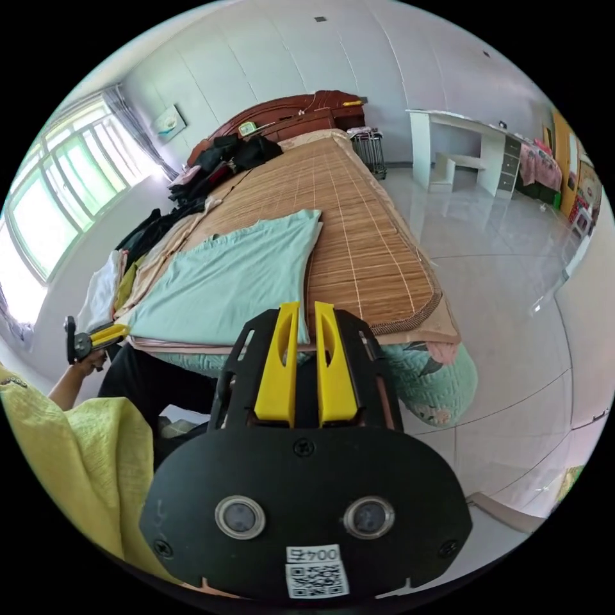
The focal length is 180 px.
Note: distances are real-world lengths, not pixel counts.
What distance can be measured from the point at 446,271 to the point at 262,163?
1.694 metres

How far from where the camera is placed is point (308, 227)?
378 mm

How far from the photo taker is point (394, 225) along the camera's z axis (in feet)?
1.077

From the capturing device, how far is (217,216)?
72.1 cm

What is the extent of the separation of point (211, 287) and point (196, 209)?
789 mm

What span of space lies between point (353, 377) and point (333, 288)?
0.196 meters

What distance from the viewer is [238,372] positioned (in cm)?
7.3

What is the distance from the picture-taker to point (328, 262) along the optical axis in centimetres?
30.7

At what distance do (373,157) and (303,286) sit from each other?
2.347 metres

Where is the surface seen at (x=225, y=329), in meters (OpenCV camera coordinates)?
(-0.135, 0.027, 0.270)

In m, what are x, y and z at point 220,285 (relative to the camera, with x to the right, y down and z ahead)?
(-0.189, -0.058, 0.354)

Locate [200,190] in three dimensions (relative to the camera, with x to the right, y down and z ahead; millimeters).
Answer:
(-952, -1072, 1192)

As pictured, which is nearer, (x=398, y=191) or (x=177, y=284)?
(x=177, y=284)

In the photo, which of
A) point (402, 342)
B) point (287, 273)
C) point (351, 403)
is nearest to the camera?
point (351, 403)

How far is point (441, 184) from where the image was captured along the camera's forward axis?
1.178 meters

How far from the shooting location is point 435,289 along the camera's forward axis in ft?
0.690

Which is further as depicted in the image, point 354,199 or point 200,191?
point 200,191

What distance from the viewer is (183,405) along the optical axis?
1.904ft

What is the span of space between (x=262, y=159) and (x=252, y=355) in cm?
191.6

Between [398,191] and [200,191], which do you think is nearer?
[200,191]

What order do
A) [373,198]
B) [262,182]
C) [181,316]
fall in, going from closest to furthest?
[181,316], [373,198], [262,182]

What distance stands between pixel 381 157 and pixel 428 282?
228.6 centimetres

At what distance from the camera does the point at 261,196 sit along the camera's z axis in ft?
2.194
